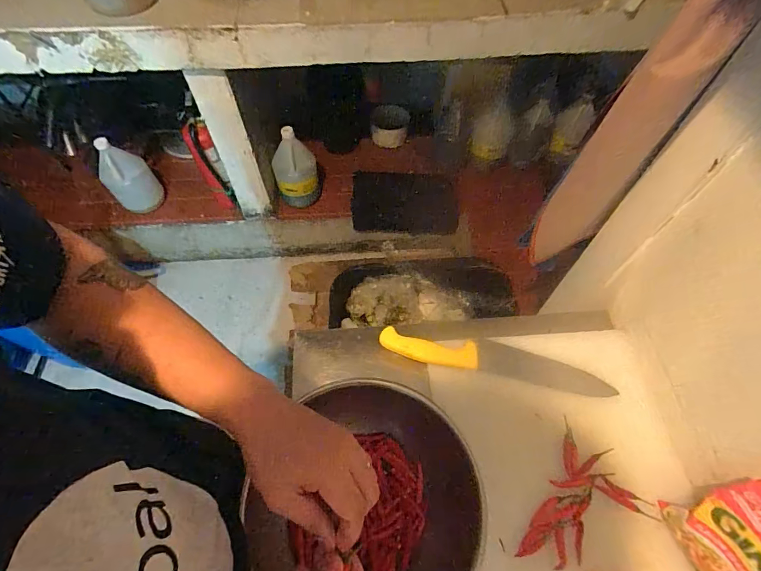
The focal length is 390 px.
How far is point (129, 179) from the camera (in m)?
1.24
